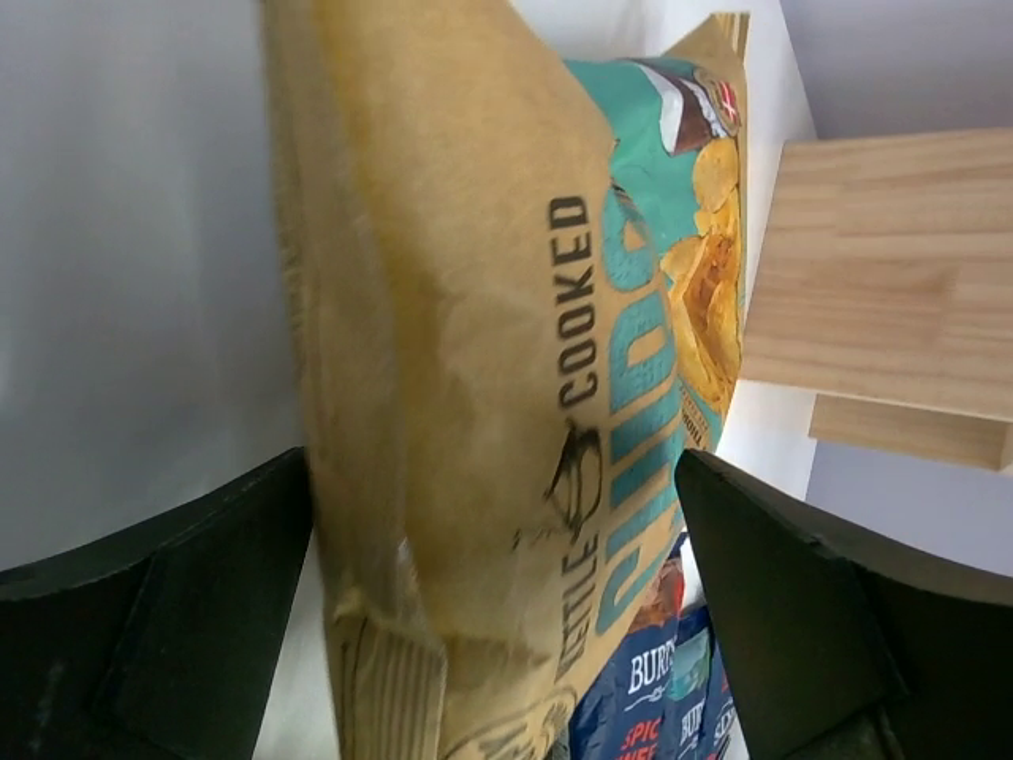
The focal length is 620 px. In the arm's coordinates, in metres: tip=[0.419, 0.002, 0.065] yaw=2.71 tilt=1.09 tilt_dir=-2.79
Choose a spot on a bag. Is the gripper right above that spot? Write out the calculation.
Bag: at (497, 410)
Where the gripper would land: (501, 465)
Offset right in the image ≈ -0.034 m
Offset up in the image ≈ 0.024 m
Image right, in the arm's axes = (cos(yaw), sin(yaw)) = (cos(2.71), sin(2.71)) = (-0.908, 0.418)
Image up, in the arm's axes = (-sin(yaw), cos(yaw)) = (-0.418, -0.908)
Move = offset right × image right + offset up × image up = -0.034 × (-0.908, 0.418) + 0.024 × (-0.418, -0.908) = (0.021, -0.036) m
Target = tip + move = (0.419, 0.002) + (0.021, -0.036) = (0.440, -0.034) m
Distance to move = √(0.021² + (-0.036)²) = 0.042 m
Lined up (within 0.02 m)? 0.042 ≥ 0.02, so no
